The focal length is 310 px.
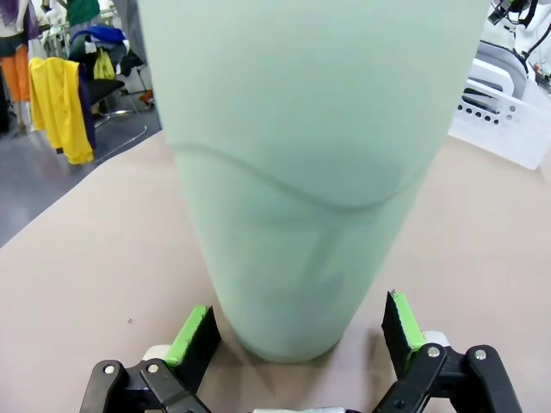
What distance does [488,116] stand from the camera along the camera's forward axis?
0.276 meters

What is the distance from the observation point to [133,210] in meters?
0.211

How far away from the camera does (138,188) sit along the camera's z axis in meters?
0.230

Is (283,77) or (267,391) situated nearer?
(283,77)

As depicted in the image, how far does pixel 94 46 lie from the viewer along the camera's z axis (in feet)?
5.756

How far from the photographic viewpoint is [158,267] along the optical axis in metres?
0.175

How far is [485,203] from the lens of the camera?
23.1cm

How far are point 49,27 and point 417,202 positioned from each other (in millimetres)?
4454

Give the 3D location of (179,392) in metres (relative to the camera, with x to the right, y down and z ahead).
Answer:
(-0.029, 0.048, 0.075)

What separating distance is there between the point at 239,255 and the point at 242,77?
0.046 meters

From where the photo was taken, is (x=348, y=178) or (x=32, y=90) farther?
(x=32, y=90)

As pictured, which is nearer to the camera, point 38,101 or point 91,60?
point 38,101

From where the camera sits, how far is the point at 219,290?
10.7cm

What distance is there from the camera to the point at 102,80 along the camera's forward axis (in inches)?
66.58

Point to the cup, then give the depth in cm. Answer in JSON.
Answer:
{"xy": [310, 172], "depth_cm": 5.4}

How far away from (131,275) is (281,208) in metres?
0.146

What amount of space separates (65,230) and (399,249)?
0.239 m

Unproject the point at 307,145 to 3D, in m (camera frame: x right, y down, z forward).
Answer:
(0.004, -0.013, 0.050)
